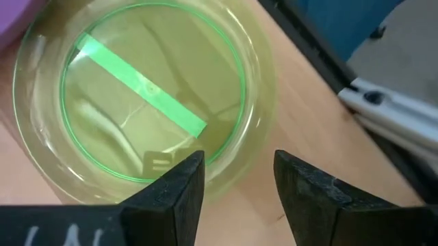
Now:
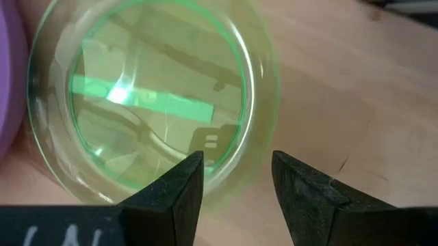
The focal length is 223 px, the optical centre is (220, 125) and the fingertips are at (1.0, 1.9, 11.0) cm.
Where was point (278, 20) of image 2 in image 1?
[284, 85]
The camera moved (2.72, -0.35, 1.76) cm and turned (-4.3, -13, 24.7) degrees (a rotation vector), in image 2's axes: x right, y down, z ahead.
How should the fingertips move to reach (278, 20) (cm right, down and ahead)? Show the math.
Match in image 1: (284, 85)
Lens distortion: small
Corrected for the turn = (284, 85) rotated by (4.3, 13, -24.7) degrees = (314, 26)
Disparity in x = 314 − 278 = 36 px
Pixels from centre = 314 − 220 = 94 px
Depth = (focal length × move right − pixels from centre × move ahead) / disparity = (223 × 2.72 − 94 × 1.76) / 36 = (606.56 − 165.44) / 36 = 441.12 / 36 = 12.3 cm
Right of the camera = (x − centre x) × depth / focal length = (278 − 220) × 12.3 / 223 = 3.2 cm
Down from the camera = (y − centre y) × depth / focal length = (20 − 125) × 12.3 / 223 = -5.8 cm
From the fingertips = (right, down, depth) − fingertips = (3.2, -5.8, 12.3) − (1.0, 1.9, 11.0) = (2.2, -7.7, 1.3) cm
Between the fingers? no
